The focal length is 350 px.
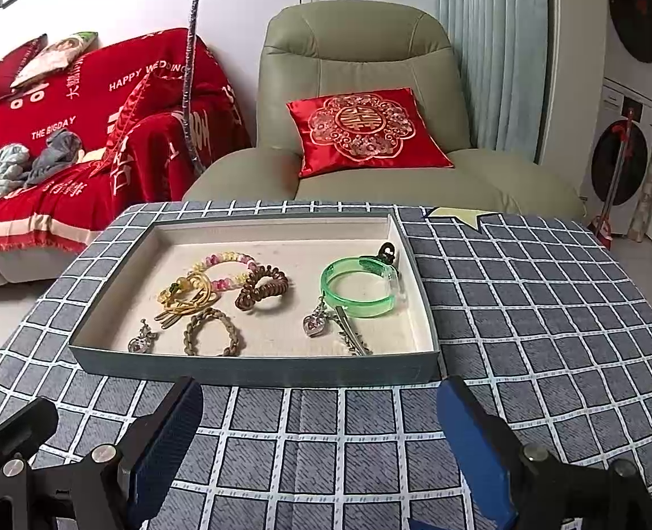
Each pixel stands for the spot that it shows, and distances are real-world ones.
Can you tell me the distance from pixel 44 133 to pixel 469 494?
1986 mm

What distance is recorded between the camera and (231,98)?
1414 millimetres

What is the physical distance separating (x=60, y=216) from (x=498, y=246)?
3.884ft

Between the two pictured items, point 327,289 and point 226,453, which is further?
point 327,289

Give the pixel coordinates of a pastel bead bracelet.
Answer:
[228, 268]

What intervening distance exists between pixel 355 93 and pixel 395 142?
0.283 m

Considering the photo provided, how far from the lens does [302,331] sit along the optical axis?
0.286m

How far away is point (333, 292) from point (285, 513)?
18.7 centimetres

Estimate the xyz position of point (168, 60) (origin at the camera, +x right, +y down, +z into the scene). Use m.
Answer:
(-0.675, -0.908, 1.234)

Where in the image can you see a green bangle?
[363,288]

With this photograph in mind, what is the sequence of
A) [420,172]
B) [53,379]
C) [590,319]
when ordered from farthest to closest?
[420,172] > [590,319] > [53,379]

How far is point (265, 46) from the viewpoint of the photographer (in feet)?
3.708

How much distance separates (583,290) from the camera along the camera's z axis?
32.8cm

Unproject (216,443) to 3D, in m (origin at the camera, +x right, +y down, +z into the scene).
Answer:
(-0.072, 0.117, 0.202)

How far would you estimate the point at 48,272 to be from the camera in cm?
101.3

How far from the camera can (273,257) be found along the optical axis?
0.378 meters

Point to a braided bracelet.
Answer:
(212, 334)

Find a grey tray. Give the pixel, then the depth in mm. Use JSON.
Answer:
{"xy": [248, 369], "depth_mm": 229}

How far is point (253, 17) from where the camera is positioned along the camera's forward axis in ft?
4.498

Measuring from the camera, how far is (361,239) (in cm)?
40.8

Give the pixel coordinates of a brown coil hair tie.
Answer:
[263,288]

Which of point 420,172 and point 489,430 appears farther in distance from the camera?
point 420,172
